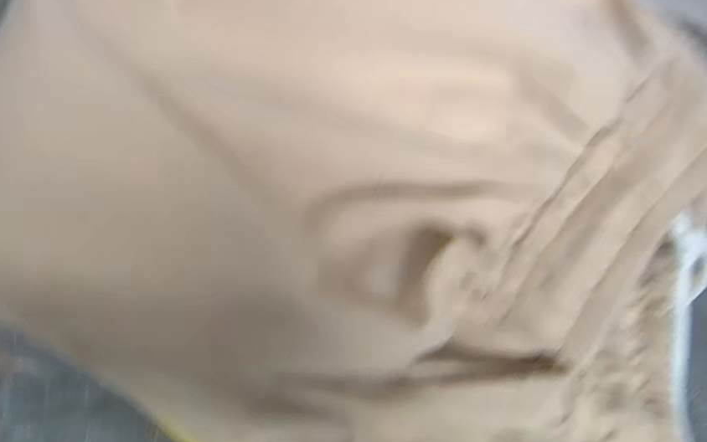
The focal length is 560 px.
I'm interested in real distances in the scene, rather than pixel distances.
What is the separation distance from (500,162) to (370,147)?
48 mm

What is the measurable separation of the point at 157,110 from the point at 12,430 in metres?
0.132

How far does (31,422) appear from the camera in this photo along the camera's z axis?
209mm

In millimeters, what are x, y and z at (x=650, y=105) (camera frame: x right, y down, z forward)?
(107, -41, 227)

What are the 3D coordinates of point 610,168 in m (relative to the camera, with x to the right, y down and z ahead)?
(0.090, -0.019, 0.221)

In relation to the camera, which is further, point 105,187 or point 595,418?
point 595,418

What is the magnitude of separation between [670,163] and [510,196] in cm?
6.2

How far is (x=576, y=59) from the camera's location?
0.217 m

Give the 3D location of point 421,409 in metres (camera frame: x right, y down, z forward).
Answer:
(0.020, 0.056, 0.193)

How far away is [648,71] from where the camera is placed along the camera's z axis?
228mm

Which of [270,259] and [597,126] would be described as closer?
[270,259]

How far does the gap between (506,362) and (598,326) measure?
0.032 metres

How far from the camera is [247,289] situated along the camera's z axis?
0.182 meters

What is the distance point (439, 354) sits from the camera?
204 millimetres

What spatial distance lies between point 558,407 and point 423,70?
0.385ft

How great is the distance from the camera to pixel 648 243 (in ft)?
0.709

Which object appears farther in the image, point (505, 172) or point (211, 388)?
point (505, 172)

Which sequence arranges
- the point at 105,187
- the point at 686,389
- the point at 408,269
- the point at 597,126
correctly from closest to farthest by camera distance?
the point at 105,187 < the point at 408,269 < the point at 597,126 < the point at 686,389

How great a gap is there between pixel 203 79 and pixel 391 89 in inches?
2.67

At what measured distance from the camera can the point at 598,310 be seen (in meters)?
0.210

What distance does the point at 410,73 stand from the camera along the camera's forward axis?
0.207 meters

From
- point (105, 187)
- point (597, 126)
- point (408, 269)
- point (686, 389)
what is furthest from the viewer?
point (686, 389)

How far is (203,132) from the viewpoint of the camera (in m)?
0.186
